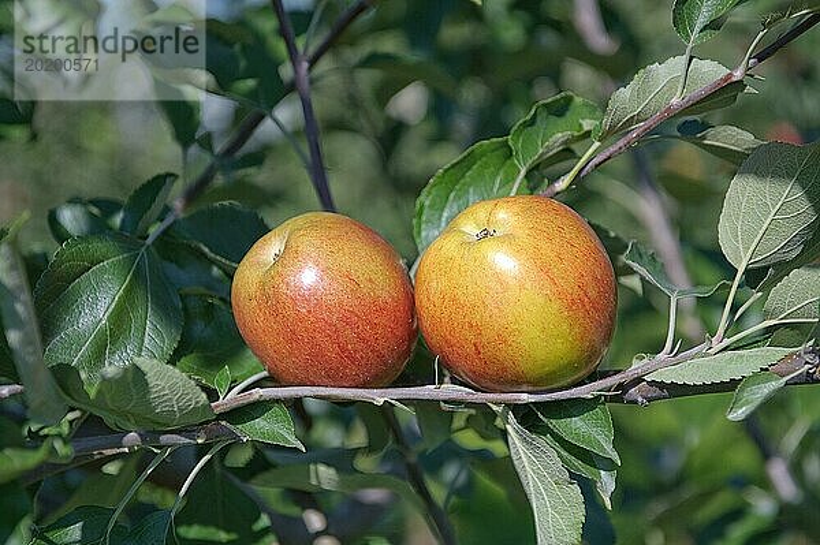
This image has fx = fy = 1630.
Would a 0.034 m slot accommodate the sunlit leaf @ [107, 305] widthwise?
No
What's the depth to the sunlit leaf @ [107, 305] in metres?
0.626 m
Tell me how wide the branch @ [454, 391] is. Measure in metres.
0.005 m
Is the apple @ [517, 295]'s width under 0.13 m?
Yes
